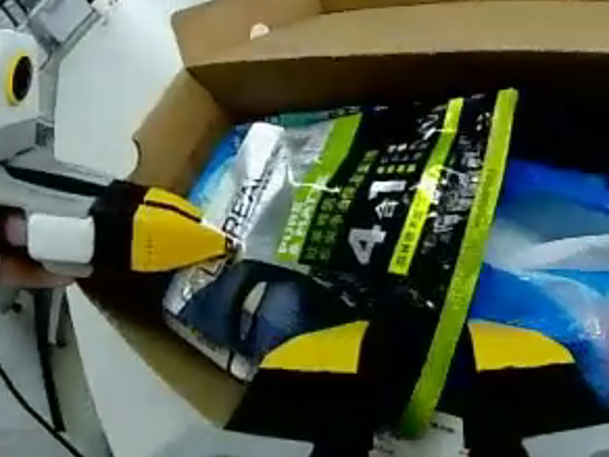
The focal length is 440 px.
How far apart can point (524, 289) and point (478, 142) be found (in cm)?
5.2

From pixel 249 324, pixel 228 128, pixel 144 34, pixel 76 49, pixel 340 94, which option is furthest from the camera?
pixel 76 49

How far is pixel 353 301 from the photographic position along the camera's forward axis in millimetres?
146

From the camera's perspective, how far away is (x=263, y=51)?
0.24m

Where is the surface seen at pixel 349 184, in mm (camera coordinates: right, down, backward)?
(17, -17, -168)

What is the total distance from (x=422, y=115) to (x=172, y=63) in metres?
0.50

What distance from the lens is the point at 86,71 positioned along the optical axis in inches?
35.78

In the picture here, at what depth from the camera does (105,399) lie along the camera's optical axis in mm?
308

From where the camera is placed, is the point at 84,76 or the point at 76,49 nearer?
the point at 84,76

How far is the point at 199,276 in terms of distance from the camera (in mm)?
218

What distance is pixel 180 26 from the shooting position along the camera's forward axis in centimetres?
26.8

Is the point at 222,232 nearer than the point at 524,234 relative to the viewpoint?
No

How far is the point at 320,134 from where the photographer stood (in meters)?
0.20

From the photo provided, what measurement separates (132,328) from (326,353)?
14.6cm

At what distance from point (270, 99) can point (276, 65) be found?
0.109 ft

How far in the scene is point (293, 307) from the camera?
0.17 meters

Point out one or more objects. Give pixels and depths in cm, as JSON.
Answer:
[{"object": "blue wipes pack", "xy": [580, 255], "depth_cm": 11.6}]

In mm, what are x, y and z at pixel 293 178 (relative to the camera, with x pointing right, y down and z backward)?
(-5, -22, -196)
